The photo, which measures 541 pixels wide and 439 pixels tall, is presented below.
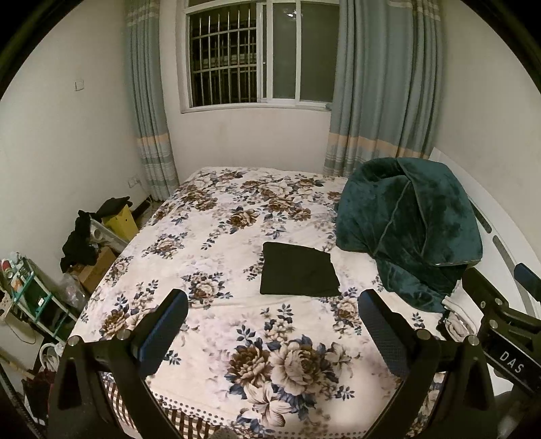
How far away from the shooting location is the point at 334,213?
46.19 inches

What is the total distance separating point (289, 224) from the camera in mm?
1112

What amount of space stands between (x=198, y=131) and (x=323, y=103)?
1128 mm

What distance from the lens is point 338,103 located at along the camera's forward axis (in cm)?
128.6

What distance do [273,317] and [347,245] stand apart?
495mm

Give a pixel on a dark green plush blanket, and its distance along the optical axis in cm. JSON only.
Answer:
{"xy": [405, 223], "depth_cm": 85.0}

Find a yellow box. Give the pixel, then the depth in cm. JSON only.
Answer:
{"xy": [120, 221], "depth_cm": 143.1}

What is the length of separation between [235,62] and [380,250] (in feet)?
6.24

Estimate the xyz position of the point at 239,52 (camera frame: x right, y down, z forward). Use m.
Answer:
(-0.303, -1.589, 1.364)

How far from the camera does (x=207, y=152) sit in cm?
179.8

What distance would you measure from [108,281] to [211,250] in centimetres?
59.8

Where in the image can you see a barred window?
[257, 54]

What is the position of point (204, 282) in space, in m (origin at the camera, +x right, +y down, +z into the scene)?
(-0.289, 0.228, 0.813)

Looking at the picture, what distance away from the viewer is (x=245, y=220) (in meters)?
1.14

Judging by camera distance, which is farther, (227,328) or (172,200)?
(172,200)

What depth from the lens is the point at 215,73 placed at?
4.909 ft

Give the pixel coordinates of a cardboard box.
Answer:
[98,267]

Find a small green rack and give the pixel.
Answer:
(30,293)

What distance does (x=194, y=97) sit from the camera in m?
1.62

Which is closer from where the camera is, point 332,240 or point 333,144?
point 332,240

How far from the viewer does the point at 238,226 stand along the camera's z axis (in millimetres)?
1098

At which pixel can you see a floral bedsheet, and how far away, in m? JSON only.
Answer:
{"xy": [209, 256], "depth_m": 0.927}

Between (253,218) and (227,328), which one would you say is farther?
(253,218)
